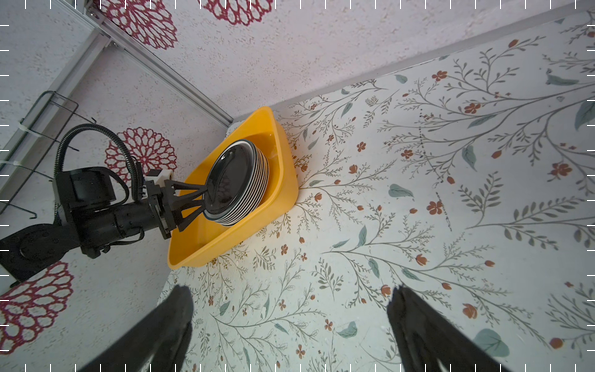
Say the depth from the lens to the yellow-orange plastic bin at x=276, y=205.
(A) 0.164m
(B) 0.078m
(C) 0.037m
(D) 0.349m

(D) 0.349m

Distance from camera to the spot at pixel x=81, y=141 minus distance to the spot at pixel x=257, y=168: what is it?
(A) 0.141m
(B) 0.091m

(B) 0.091m

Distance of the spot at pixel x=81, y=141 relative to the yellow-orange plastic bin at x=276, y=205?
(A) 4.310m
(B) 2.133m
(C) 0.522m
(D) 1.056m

(C) 0.522m

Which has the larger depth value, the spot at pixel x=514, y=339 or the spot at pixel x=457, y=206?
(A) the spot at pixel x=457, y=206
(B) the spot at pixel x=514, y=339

(A) the spot at pixel x=457, y=206

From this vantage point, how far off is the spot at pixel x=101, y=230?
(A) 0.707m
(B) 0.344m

(B) 0.344m

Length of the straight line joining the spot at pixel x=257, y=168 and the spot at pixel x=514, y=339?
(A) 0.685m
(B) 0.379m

(B) 0.379m

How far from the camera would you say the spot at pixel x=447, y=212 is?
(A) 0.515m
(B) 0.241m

(B) 0.241m

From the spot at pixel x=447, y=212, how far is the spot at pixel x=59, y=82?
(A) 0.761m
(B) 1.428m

(A) 0.761m

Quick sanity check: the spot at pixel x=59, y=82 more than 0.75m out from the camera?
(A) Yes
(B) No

(B) No

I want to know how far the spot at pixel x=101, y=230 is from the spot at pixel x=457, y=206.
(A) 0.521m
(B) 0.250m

(A) 0.521m

